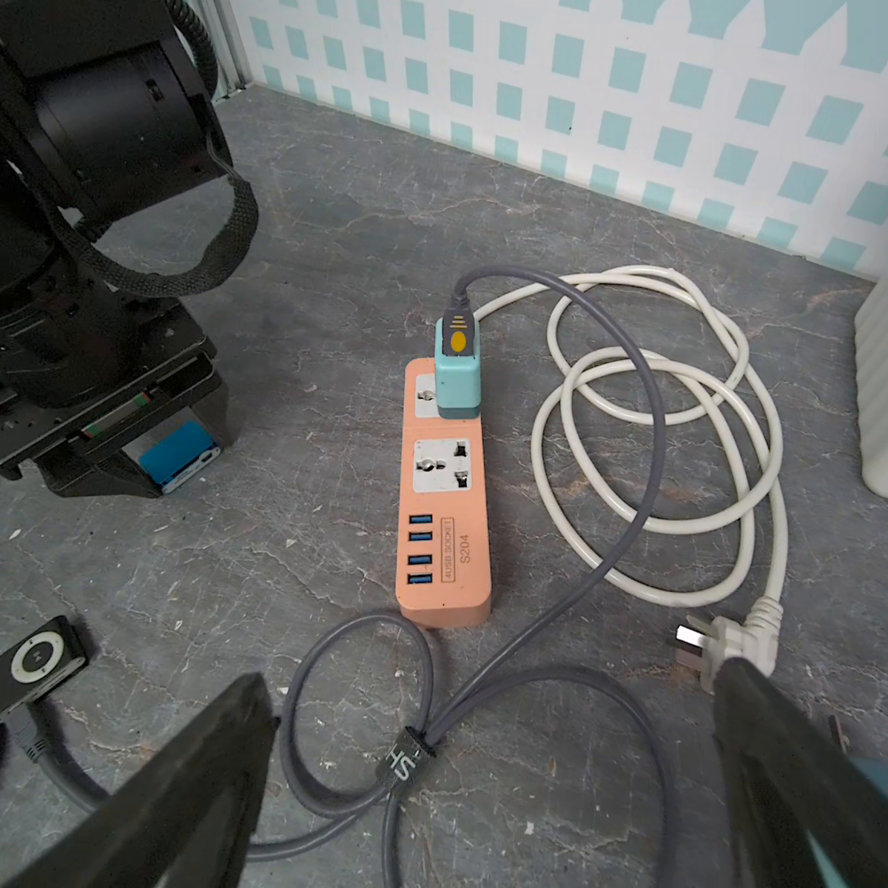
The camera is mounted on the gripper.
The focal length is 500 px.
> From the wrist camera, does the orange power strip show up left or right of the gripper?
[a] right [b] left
[b] left
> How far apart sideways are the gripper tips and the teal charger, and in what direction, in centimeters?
1.6 centimetres to the left
